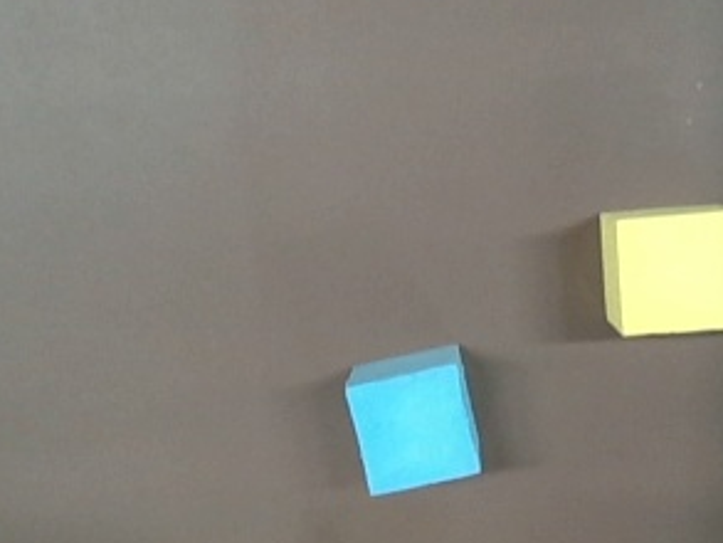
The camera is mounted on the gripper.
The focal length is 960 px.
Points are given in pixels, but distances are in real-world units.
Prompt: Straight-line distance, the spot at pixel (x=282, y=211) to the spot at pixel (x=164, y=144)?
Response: 3 inches

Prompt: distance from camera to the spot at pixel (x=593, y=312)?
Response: 21 inches

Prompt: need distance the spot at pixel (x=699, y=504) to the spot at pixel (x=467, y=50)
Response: 11 inches

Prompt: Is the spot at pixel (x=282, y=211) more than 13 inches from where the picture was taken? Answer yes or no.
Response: Yes

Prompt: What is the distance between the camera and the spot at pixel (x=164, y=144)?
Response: 22 inches

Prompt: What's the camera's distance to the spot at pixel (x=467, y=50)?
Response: 21 inches

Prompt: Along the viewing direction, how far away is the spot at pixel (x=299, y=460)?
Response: 22 inches

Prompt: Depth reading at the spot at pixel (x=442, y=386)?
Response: 19 inches

